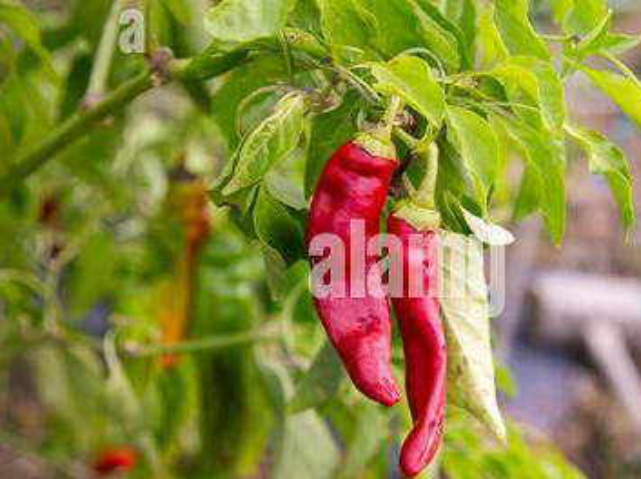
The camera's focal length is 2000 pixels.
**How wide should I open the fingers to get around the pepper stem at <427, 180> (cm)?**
approximately 0.5 centimeters

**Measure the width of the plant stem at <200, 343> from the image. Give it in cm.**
approximately 0.5 centimeters

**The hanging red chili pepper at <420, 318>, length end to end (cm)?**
approximately 11.5 centimeters

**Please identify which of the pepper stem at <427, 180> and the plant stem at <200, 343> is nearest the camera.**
the pepper stem

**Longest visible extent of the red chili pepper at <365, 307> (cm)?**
approximately 9.2 centimeters

